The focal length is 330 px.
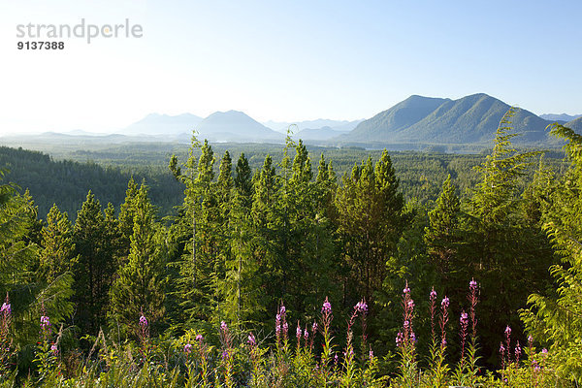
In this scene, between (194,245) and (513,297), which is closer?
(513,297)

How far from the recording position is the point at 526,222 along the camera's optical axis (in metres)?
20.2

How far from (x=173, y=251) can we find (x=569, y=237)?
24479mm

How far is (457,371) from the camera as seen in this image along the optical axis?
5.36 metres

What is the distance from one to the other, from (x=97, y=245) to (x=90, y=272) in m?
2.57

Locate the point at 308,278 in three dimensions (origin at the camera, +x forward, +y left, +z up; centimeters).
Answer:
(1752, -97, -457)

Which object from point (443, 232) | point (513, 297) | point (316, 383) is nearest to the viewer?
point (316, 383)

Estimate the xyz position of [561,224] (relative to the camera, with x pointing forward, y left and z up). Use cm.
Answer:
(1034, -858, -97)

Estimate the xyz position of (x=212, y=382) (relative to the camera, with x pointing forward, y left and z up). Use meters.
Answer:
(5.05, 1.21, -2.93)

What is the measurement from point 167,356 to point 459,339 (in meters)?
16.4

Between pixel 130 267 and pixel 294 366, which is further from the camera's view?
pixel 130 267

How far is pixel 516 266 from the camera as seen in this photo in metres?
16.5

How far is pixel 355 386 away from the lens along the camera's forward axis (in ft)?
16.8

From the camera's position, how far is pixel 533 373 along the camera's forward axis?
496cm

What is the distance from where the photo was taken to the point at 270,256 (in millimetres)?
17125

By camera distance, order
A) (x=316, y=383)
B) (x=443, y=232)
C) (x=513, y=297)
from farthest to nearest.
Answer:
(x=443, y=232) → (x=513, y=297) → (x=316, y=383)

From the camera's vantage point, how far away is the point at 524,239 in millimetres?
15977

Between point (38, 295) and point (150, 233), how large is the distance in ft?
36.4

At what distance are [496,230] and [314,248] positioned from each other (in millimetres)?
9135

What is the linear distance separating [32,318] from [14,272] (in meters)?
1.70

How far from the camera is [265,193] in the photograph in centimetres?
2144

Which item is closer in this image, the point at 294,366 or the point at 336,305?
the point at 294,366

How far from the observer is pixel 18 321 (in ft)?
30.0
